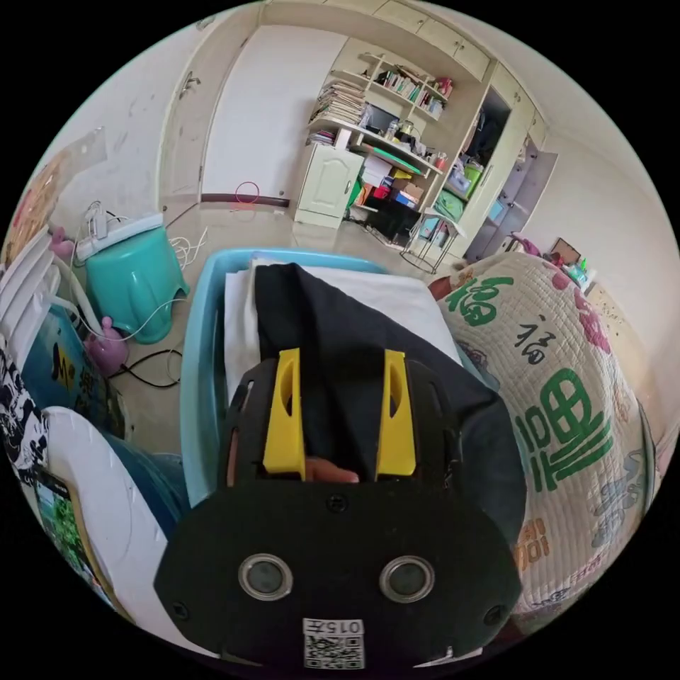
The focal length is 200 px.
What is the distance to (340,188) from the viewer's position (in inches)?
59.14

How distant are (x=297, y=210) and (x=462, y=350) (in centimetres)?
192.8

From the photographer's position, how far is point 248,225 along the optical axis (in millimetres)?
1413

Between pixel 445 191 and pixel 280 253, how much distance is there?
238.6cm

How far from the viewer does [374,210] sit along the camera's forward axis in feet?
6.602

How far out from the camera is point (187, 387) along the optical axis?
0.571 ft

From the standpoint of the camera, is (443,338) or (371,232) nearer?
(443,338)

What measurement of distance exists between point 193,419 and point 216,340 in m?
0.203

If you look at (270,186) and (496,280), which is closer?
(496,280)

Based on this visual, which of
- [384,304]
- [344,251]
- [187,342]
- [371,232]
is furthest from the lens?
[371,232]

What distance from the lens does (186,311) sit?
0.615 m

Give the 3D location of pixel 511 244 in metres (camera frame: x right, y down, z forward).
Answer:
(2.074, -1.284, 1.749)

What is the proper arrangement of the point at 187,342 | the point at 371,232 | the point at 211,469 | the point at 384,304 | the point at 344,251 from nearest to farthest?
1. the point at 211,469
2. the point at 187,342
3. the point at 384,304
4. the point at 344,251
5. the point at 371,232

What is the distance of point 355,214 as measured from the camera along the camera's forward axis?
84.77 inches

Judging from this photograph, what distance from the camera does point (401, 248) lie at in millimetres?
2019

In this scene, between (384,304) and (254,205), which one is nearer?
(384,304)

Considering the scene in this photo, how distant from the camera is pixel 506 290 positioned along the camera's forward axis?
291mm

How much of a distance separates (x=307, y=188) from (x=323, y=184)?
15.3 cm

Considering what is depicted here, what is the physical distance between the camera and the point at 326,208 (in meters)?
1.642

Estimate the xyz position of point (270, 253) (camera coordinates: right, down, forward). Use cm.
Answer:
(-17.6, -21.6, 41.5)

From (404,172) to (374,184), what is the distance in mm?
406

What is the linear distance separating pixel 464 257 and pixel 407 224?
64.20 inches

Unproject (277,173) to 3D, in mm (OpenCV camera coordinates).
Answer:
(-806, -2041, 1734)
